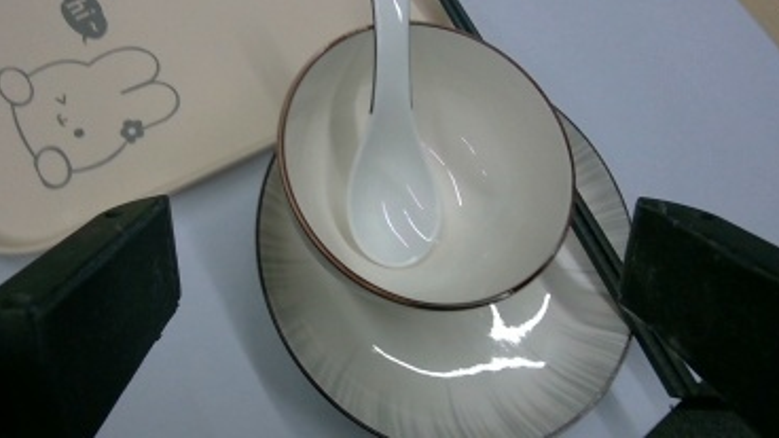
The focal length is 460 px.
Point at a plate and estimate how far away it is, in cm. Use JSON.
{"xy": [496, 369], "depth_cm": 21.2}
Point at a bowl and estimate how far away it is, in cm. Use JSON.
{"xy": [492, 136], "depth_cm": 21.5}
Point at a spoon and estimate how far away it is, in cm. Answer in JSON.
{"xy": [392, 195], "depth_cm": 20.7}
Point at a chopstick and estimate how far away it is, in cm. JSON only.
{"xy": [682, 386], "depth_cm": 22.4}
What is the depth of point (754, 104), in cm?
31.7
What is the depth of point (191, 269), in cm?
21.1
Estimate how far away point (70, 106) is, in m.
0.22
